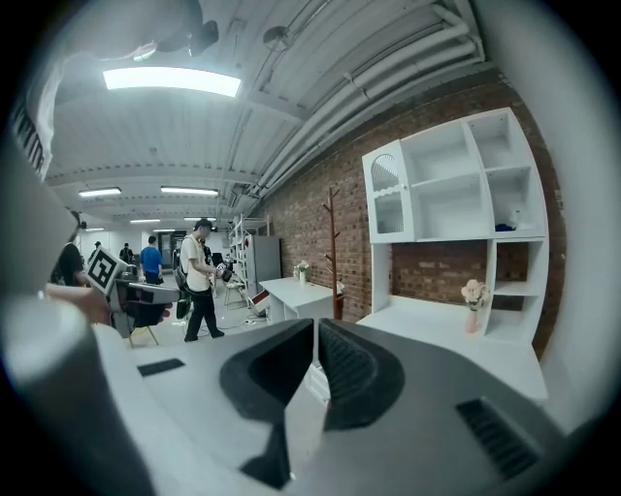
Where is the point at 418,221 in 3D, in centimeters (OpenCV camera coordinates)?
(62.5, -17.4, 78.8)

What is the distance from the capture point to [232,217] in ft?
15.136

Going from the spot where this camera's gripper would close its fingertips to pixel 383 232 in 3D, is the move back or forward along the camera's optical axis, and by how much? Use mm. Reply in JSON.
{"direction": "forward", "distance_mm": 778}

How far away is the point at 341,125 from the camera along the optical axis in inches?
50.00

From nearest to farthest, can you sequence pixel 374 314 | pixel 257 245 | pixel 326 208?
pixel 374 314 → pixel 326 208 → pixel 257 245

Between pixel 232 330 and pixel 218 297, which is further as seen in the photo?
pixel 218 297

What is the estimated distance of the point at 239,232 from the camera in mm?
3345

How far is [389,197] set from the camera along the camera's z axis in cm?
83.2

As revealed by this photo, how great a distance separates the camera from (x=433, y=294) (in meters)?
0.888

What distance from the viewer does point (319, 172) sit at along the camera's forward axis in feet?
5.940

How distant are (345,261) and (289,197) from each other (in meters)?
1.592

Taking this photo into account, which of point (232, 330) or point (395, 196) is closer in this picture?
point (395, 196)

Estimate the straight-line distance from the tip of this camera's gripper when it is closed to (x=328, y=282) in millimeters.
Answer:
1726

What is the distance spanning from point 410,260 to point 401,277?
166mm

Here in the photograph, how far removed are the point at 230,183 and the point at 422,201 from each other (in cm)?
374.6

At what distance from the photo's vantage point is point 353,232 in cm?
145.6

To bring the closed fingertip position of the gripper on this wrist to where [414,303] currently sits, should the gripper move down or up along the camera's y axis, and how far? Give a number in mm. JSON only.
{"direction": "down", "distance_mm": 346}

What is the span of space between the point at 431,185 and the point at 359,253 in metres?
0.874

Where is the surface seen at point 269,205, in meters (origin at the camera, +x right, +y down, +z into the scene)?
(-1.083, -1.003, 3.195)

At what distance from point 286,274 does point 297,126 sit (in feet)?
7.817

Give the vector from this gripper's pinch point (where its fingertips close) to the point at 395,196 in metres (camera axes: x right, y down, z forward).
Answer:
(0.485, -0.378, 0.694)

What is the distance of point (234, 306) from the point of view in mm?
2810

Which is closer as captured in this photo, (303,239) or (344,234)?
(344,234)

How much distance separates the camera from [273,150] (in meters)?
2.123

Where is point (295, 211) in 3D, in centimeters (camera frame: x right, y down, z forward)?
(-34.2, -61.5, 231.6)

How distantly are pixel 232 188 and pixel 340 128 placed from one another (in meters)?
3.077

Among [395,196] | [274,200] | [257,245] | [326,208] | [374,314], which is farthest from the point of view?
[274,200]
